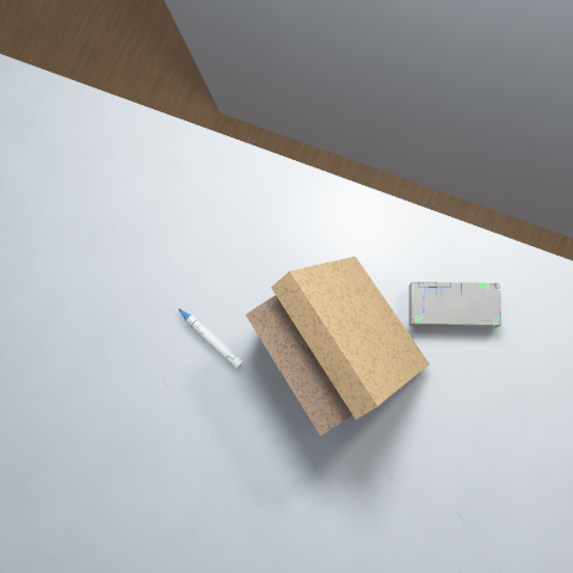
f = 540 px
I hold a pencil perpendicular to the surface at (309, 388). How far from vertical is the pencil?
Approximately 0 deg
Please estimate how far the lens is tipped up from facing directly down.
Approximately 12 deg
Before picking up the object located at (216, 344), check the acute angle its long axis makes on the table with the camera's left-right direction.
Approximately 42 deg
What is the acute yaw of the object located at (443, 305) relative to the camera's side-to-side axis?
Approximately 2 deg
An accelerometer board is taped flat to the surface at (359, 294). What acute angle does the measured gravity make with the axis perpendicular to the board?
Approximately 58 deg
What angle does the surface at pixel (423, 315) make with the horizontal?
Approximately 0 deg
